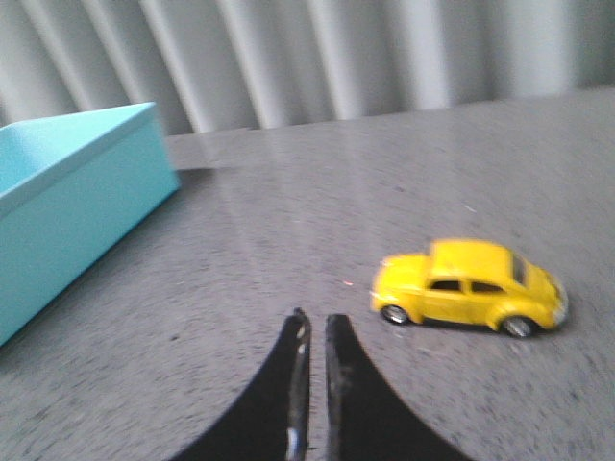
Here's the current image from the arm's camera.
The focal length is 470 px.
### lateral offset of the blue box at (84, 175) from the gripper fingers?
20.5 centimetres left

### How far must I translate sideways so my jaws align with the yellow beetle at (475, 282)?
9.3 centimetres right

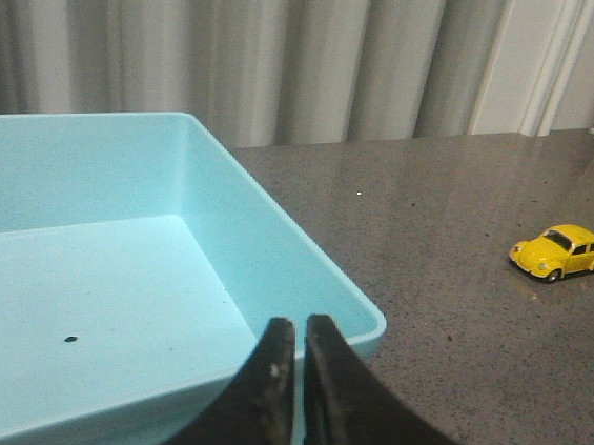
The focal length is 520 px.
### lateral offset of the blue box at (131, 263) from the gripper fingers?
13.0 centimetres left

